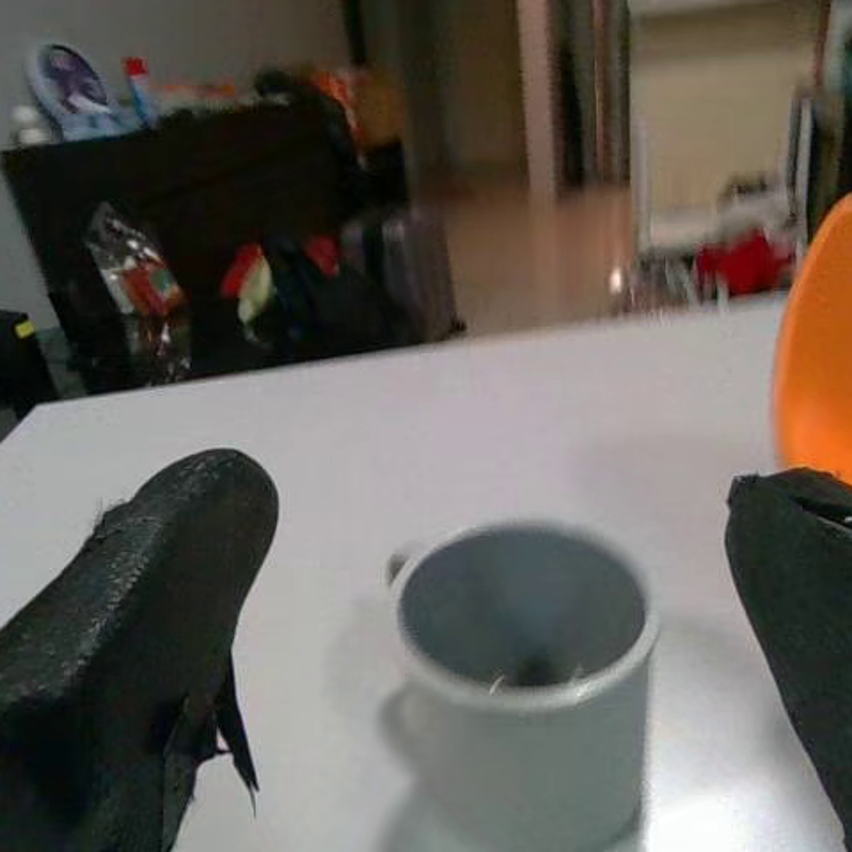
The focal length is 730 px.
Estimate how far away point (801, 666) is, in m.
0.084
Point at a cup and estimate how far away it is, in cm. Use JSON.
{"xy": [526, 631], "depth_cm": 26.5}
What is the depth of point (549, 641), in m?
0.261
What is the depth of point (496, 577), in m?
0.263
